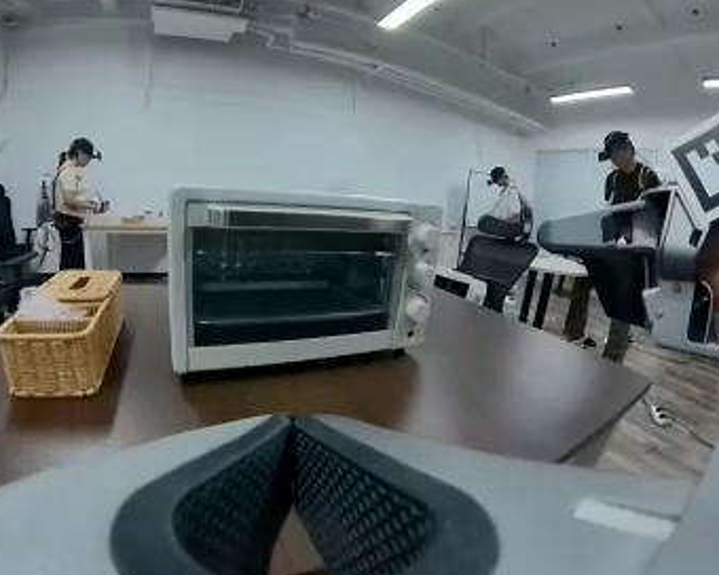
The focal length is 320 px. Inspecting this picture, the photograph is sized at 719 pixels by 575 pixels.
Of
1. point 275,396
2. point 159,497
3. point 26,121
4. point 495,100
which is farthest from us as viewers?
point 495,100

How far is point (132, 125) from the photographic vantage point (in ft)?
8.546

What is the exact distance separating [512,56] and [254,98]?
4.149m

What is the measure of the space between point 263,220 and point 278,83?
12.578 feet

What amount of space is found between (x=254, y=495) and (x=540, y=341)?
0.788 metres

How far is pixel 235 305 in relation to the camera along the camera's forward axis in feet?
1.560

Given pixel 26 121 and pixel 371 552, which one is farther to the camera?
pixel 26 121

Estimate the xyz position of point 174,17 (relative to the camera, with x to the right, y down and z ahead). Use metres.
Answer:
(-1.665, -2.639, 2.128)

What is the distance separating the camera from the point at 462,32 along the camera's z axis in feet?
12.606

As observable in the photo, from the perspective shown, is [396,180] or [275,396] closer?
[275,396]

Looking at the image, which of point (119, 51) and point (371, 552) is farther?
point (119, 51)

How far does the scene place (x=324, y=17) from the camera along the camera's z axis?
114.72 inches

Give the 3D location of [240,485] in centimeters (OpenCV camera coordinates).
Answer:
(-3.1, 5.7, 7.9)

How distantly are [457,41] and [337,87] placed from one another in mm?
1998

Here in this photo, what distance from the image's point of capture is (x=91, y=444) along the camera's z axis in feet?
0.800

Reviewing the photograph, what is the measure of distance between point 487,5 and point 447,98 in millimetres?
1464

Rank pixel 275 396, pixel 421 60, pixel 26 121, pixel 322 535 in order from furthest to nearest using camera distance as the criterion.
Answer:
pixel 421 60, pixel 26 121, pixel 275 396, pixel 322 535

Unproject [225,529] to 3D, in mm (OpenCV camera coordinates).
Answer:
(-33, 68, 72)

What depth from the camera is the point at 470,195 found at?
500.7 centimetres

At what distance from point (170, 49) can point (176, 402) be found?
3.989m

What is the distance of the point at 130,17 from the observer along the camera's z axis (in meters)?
2.183

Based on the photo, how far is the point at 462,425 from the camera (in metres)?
0.406

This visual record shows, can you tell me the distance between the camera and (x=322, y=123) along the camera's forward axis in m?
3.687
